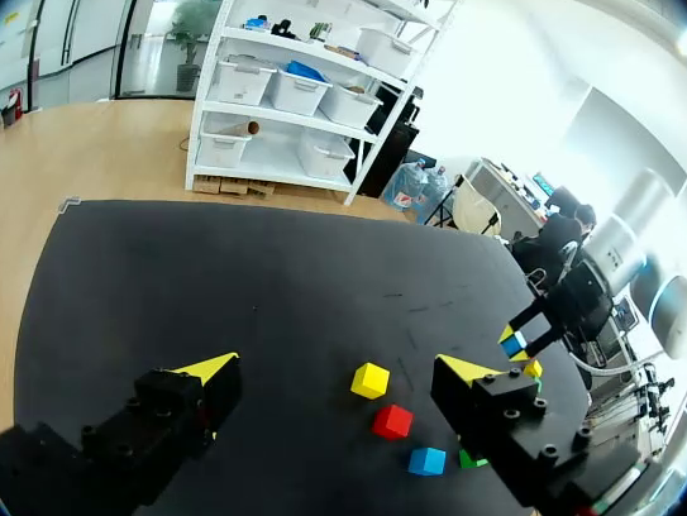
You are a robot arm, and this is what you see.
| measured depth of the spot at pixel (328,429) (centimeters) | 23.7 |
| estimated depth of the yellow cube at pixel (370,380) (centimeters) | 26.8 |
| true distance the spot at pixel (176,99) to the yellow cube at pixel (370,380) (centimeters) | 314.8 |
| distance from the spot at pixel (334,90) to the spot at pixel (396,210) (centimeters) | 113.8 |
